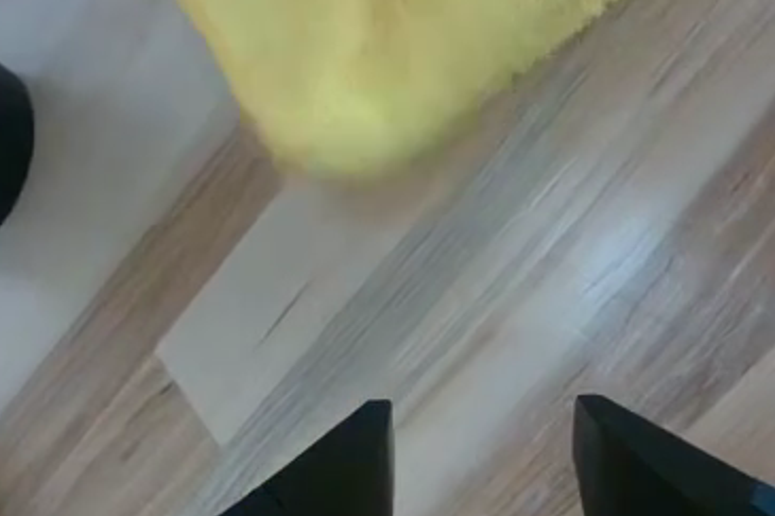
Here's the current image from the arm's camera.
The TCP, moving up or down in the tool frame to center on the yellow towel at (410, 5), needs to go 7 centimetres up.
The range from the camera to the yellow towel at (410, 5) is 18 centimetres.
To grasp the yellow towel at (410, 5), the jaws have to slide left.
